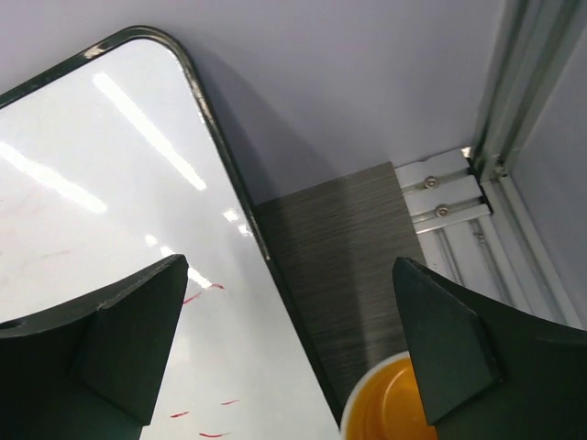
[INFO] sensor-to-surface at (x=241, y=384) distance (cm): 22.2
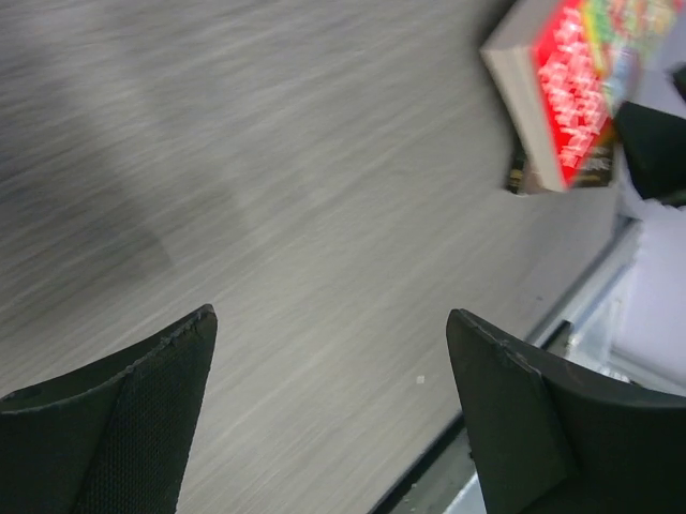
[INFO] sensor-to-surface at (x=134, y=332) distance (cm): 16.4
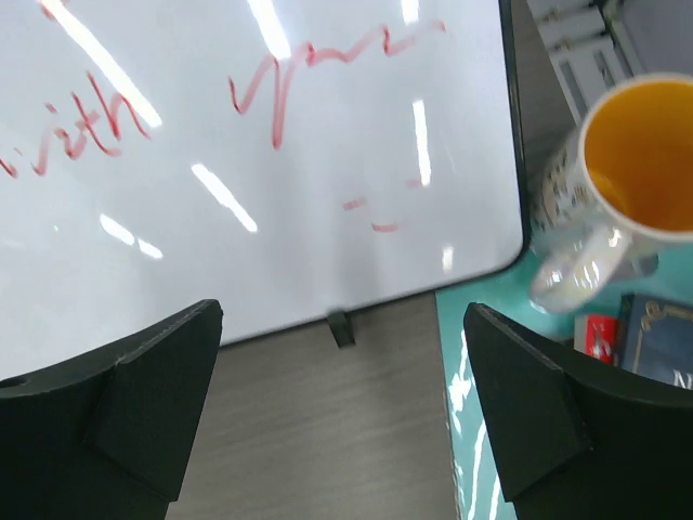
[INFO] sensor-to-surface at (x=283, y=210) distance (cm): 26.3
